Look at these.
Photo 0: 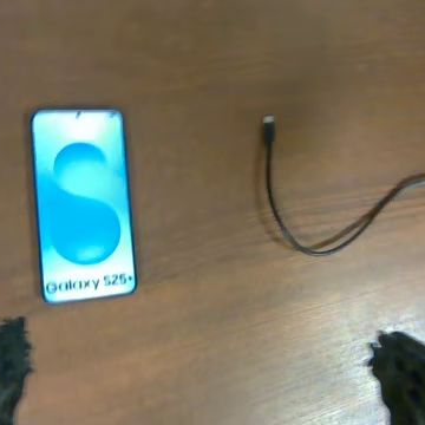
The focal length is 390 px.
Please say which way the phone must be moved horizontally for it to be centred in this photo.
Right
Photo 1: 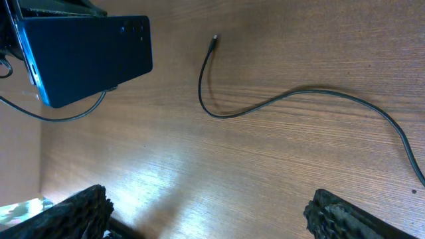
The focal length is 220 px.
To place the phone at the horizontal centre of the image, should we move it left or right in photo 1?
Right
